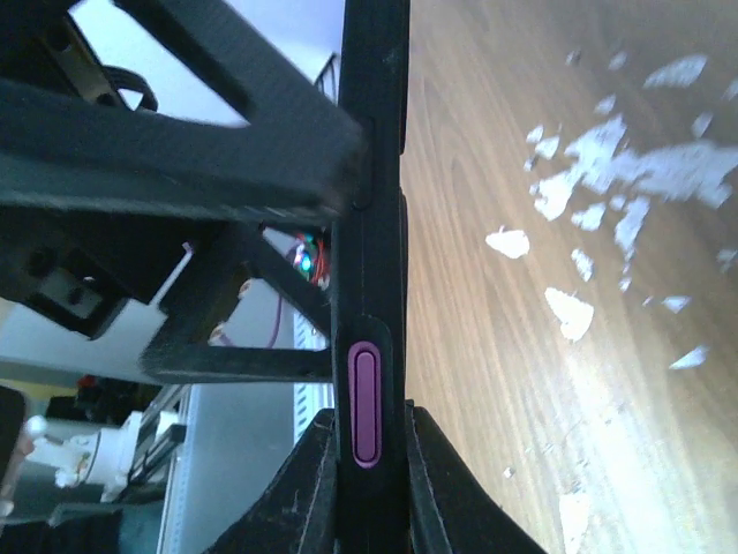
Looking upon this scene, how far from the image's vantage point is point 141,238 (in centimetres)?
15.4

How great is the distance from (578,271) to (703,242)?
58 millimetres

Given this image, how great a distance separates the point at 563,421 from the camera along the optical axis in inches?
8.65

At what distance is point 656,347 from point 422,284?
173mm

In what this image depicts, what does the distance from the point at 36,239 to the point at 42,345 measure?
1378mm

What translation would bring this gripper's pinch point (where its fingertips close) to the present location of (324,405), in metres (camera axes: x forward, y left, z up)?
(0.312, 0.042, -0.082)

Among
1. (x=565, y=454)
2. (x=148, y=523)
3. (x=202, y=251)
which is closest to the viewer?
(x=202, y=251)

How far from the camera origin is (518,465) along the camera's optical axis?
0.233 meters

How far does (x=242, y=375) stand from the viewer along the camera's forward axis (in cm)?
14.4

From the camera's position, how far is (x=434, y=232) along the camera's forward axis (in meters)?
0.350

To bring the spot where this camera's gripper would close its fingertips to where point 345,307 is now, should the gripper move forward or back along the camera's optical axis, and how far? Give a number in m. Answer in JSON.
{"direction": "back", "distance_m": 0.023}

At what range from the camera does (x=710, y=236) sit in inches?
7.45

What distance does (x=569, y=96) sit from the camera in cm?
27.7

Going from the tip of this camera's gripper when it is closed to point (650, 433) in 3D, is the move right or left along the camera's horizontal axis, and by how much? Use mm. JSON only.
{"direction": "right", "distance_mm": 117}

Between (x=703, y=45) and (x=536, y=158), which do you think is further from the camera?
(x=536, y=158)

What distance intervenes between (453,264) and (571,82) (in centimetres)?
13.7

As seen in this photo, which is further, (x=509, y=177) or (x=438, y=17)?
(x=438, y=17)

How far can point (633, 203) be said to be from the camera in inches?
8.73

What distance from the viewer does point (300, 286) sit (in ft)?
0.523

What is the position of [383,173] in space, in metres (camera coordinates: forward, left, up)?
(0.075, -0.002, 0.018)

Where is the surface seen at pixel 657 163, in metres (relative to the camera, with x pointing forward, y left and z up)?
(0.218, -0.140, 0.056)

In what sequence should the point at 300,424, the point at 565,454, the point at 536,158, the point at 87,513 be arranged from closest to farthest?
1. the point at 565,454
2. the point at 536,158
3. the point at 300,424
4. the point at 87,513

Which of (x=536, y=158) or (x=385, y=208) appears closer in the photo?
(x=385, y=208)

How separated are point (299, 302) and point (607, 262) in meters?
0.160

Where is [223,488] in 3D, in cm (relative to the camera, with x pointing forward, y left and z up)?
(54.7, 18.0, -25.6)

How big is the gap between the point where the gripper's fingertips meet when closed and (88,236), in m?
0.108

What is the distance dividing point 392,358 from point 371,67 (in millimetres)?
50
